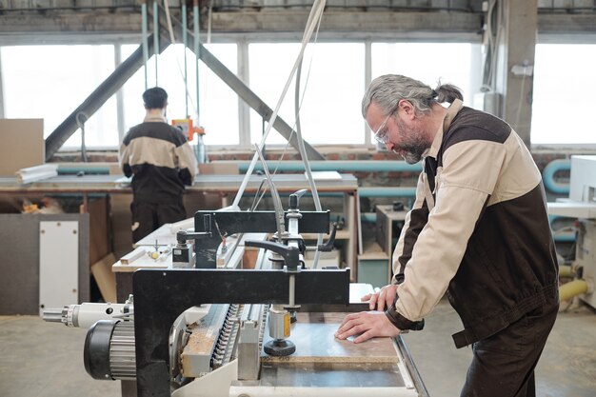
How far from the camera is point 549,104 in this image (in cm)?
388

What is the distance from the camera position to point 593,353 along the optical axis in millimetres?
2580

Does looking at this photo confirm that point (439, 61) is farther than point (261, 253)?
Yes

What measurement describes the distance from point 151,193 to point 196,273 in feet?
7.32

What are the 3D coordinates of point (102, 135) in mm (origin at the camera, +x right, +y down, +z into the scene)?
(-1418, -456, 3928)

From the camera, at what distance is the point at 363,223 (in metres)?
3.77

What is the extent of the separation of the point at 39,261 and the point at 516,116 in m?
3.04

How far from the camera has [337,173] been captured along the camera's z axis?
11.0 feet

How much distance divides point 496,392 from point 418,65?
3.01 meters

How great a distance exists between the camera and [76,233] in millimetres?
3100

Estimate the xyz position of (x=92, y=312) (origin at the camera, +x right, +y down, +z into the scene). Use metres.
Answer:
(-0.43, 0.24, 1.13)

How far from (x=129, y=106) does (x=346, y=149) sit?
158cm

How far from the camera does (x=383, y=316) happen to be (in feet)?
3.70

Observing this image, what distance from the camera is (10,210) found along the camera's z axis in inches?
137

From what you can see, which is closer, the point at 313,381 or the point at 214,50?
the point at 313,381

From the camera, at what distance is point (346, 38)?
3.80 meters

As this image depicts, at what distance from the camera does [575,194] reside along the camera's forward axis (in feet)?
10.5

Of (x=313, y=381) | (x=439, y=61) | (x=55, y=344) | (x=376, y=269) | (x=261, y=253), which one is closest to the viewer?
(x=313, y=381)

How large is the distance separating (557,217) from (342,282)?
3353mm

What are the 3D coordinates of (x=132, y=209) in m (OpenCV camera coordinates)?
(-0.94, 0.07, 3.10)

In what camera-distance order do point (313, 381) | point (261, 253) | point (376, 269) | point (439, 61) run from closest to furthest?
point (313, 381)
point (261, 253)
point (376, 269)
point (439, 61)

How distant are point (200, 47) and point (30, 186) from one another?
1.38 metres

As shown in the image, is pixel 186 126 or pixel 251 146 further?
pixel 251 146
